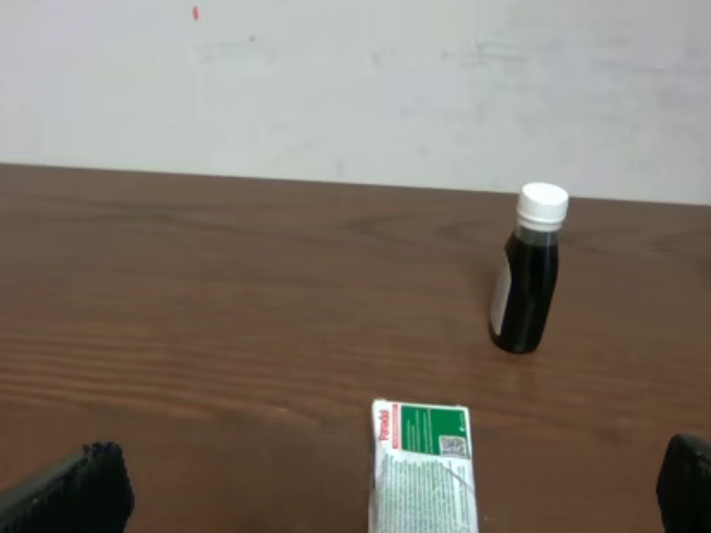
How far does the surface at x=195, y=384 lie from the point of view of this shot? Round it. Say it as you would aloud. Thirty-five centimetres.
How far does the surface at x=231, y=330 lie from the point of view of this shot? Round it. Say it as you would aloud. Forty centimetres.
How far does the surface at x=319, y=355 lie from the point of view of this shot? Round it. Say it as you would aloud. Thirty-eight centimetres.
